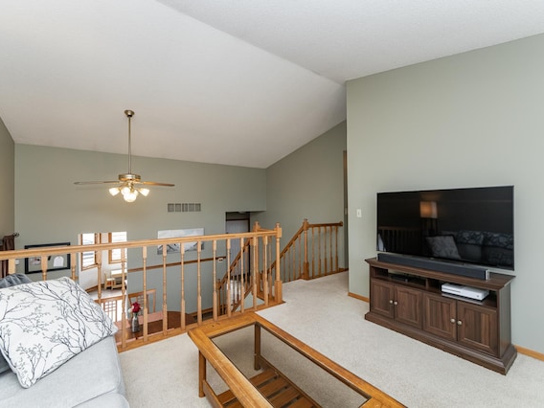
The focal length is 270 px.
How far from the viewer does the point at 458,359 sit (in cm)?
215

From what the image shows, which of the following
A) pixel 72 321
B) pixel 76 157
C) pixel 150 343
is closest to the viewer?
pixel 72 321

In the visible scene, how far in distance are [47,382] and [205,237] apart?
158 centimetres

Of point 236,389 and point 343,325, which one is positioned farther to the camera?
point 343,325

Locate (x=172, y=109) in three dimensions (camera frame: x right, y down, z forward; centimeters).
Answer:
(-150, -143, 415)

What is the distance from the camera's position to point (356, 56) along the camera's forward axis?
2.97 meters

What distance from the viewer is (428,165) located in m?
2.86

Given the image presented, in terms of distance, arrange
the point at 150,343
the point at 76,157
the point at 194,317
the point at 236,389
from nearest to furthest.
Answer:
the point at 236,389
the point at 150,343
the point at 76,157
the point at 194,317

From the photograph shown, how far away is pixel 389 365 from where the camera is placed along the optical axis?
210 cm

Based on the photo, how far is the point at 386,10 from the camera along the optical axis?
2177mm

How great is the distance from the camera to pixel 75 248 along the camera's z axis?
2.19 m

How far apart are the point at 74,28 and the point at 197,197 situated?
4108 mm

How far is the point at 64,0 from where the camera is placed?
7.88ft

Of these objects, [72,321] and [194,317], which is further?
[194,317]

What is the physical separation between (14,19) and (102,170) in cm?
309

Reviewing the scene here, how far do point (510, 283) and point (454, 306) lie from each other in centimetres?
58

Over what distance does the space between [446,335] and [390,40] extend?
2.78 metres

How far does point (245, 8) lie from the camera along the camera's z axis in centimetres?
238

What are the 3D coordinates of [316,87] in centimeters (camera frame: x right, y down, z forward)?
(67, -173, 399)

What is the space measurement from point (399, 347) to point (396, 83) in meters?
2.81

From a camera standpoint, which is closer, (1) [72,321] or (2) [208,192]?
(1) [72,321]

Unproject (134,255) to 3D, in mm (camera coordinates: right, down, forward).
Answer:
(-2889, 1083, 5801)

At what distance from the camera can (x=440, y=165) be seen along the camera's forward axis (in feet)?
9.09
